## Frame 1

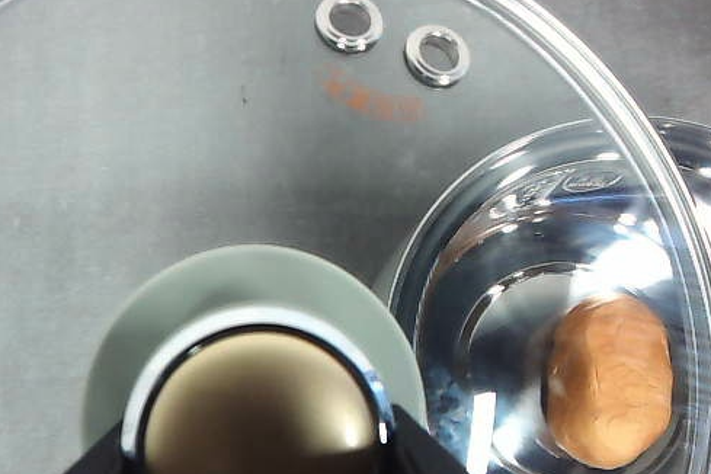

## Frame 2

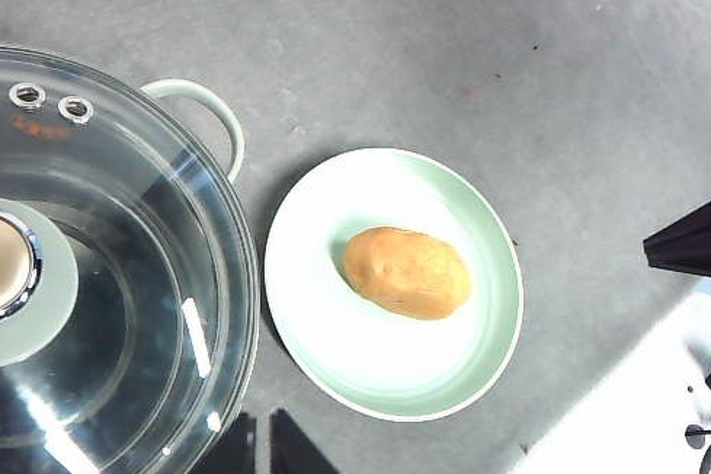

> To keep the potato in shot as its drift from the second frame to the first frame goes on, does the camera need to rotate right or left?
right
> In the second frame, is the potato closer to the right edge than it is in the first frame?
no
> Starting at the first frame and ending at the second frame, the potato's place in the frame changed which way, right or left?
left
